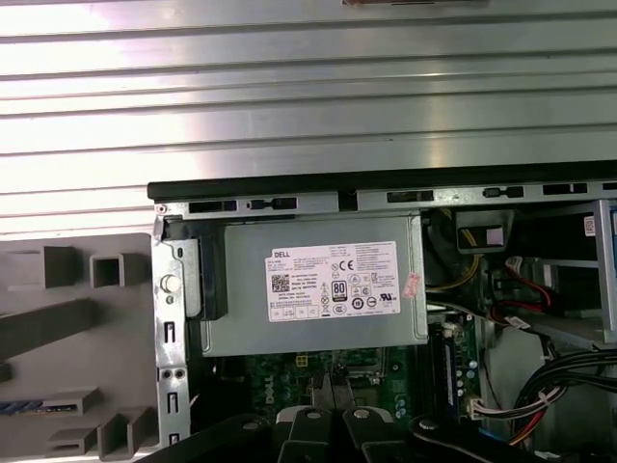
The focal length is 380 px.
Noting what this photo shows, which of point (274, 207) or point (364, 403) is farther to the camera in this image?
point (364, 403)

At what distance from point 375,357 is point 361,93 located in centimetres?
26.4

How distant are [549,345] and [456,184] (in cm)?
20.8

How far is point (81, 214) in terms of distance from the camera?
0.380m

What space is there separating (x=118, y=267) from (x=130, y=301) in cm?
3.6

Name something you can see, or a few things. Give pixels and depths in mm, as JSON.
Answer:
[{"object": "power supply", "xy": [324, 284], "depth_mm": 224}]

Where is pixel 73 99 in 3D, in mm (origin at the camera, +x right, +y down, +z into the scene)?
(-240, -139, 384)

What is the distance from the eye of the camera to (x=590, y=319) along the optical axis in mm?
271

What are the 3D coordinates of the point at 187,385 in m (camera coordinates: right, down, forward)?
(-0.066, 0.081, 0.206)

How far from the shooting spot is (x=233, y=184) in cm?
21.4

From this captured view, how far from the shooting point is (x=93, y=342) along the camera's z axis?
0.369 metres

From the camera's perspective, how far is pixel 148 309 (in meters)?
0.373

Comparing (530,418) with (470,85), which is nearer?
(530,418)

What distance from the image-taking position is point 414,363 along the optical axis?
363 mm

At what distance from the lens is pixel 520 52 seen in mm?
396

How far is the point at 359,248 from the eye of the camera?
0.225 meters

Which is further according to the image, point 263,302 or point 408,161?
point 408,161

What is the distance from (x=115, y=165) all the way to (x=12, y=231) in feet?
0.399
